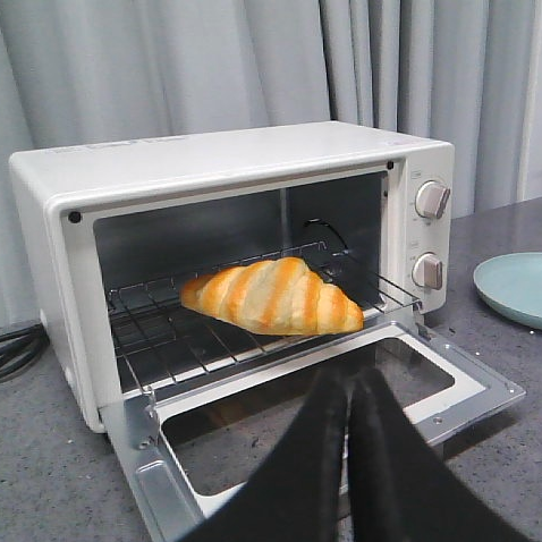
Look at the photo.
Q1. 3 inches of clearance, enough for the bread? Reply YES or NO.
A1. YES

